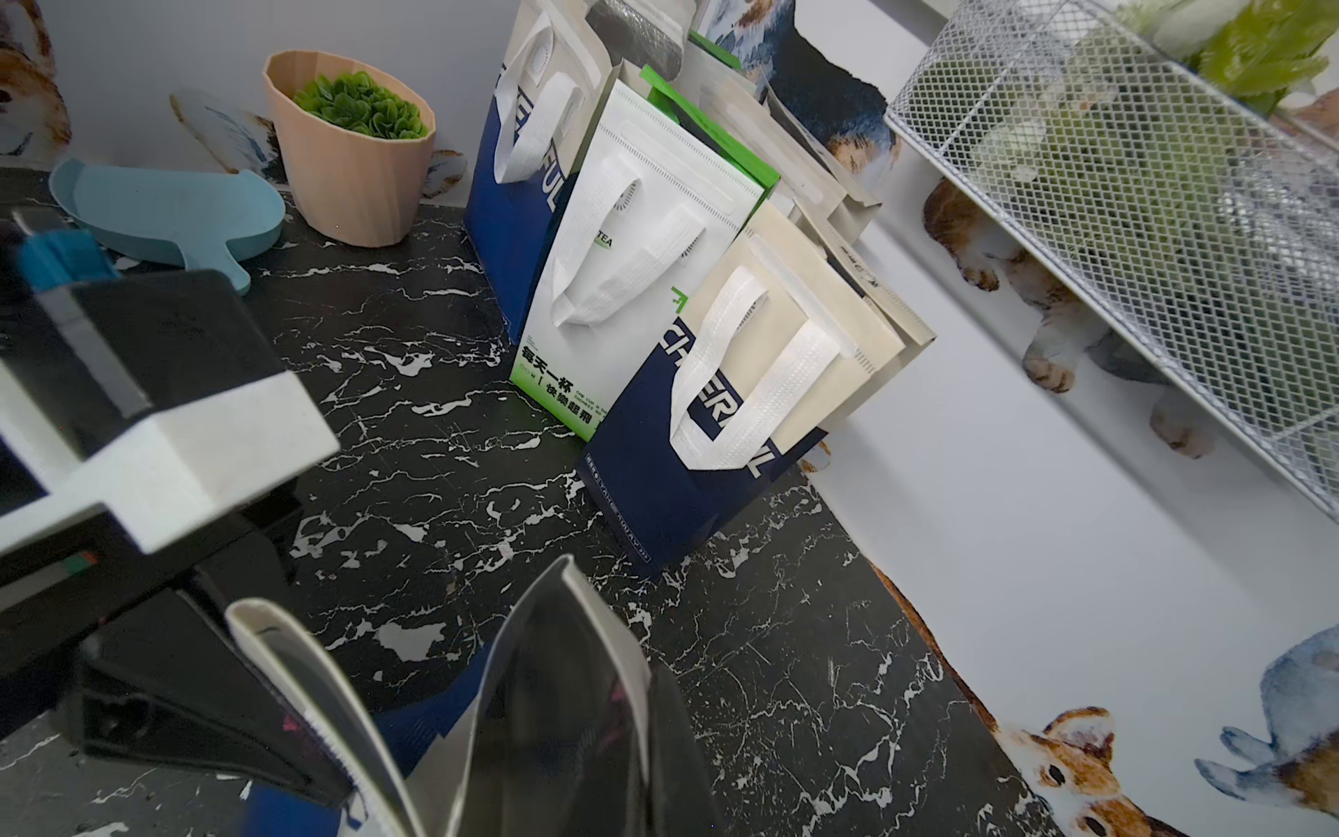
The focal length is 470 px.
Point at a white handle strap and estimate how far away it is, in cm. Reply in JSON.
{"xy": [657, 254], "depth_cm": 33.2}
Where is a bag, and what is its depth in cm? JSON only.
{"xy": [783, 341], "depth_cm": 28.6}
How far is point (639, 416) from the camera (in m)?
0.368
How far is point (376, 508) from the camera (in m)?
0.352
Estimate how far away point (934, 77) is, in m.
0.363
